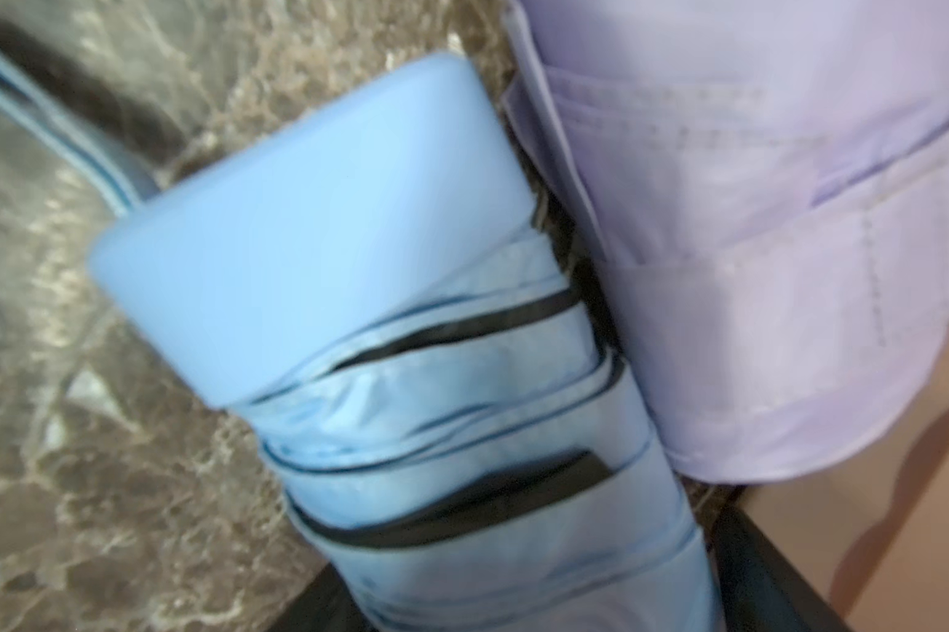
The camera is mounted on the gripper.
The gripper should point straight at the light blue umbrella at x=363, y=316. How far must it move in each in-plane direction? Give it in centimetres.
Answer: To center the light blue umbrella at x=363, y=316 on the tool axis, the gripper moves 2.6 cm to the left and 6.4 cm up.
